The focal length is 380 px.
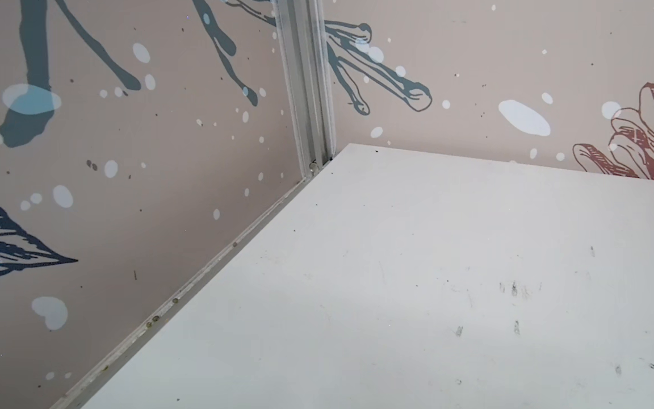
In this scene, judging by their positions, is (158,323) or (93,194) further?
(158,323)

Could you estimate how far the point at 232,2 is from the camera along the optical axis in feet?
1.370

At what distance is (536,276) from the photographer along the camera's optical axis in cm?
27.6

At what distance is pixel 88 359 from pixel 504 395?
31.3 centimetres

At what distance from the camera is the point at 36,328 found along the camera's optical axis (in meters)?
0.297

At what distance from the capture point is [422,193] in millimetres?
403

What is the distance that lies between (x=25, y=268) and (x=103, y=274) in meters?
0.052

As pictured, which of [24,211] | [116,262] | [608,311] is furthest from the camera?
[116,262]

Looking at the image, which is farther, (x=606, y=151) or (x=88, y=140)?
(x=606, y=151)

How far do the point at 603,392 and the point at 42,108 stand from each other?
38.8 cm

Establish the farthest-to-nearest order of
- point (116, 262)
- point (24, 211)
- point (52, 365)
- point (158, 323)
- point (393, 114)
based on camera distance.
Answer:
point (393, 114) → point (158, 323) → point (116, 262) → point (52, 365) → point (24, 211)

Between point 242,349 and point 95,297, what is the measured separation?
13.9cm

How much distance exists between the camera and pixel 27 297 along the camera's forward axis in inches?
11.44

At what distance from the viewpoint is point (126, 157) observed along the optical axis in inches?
13.40

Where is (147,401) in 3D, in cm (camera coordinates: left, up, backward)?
(10.3, -11.1, -24.2)

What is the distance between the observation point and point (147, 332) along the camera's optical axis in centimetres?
36.4

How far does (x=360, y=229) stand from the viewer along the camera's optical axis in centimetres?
36.1

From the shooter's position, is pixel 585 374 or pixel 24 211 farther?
pixel 24 211

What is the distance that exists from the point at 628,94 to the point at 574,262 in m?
0.212

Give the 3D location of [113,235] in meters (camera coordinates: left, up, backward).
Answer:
(0.164, -0.025, -0.337)

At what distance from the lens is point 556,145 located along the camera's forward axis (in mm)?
420

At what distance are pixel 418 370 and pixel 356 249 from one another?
0.129 m

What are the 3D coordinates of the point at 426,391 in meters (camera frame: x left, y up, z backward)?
(-0.060, -0.104, -0.213)
